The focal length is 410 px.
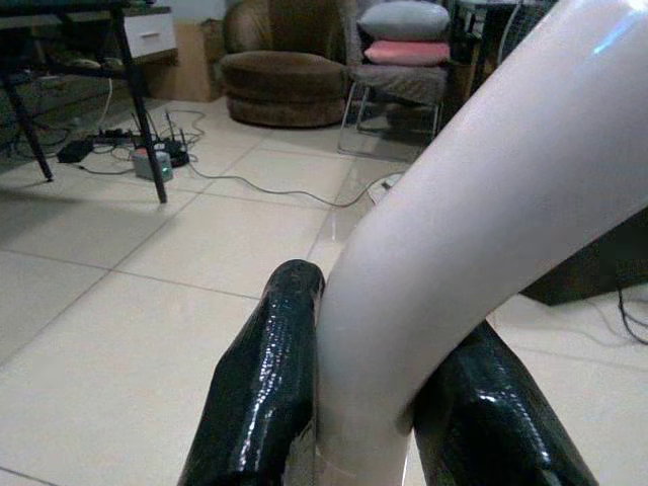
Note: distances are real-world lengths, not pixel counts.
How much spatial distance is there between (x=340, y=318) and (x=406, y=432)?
1.19 inches

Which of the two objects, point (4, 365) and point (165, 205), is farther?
point (165, 205)

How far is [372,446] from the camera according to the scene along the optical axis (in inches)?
3.01

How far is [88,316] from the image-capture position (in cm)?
94.8

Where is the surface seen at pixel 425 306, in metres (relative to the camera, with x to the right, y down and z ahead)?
(0.015, 0.010, 0.061)

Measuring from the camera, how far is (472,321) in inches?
2.50

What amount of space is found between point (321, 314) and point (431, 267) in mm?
22

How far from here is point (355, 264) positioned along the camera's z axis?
2.60 inches

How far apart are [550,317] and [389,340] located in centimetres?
103.7

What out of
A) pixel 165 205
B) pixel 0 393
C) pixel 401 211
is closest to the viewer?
pixel 401 211

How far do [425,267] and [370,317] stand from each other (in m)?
0.01

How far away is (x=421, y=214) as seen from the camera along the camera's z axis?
6.0 centimetres

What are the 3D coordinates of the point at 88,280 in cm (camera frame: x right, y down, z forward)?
(-60.6, 11.2, 104.9)

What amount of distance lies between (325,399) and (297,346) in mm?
18

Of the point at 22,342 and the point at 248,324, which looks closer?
the point at 248,324

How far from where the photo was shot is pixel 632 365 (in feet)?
2.76

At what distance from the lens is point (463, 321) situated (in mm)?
63

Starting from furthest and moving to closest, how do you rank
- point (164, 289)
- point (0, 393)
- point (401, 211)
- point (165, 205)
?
point (165, 205), point (164, 289), point (0, 393), point (401, 211)

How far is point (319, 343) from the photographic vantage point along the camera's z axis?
2.80 inches

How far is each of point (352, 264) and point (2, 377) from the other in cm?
103.9

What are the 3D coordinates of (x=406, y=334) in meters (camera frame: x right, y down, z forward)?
(0.013, 0.015, 0.062)

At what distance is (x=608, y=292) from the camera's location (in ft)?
3.30

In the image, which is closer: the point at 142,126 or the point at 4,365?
the point at 4,365
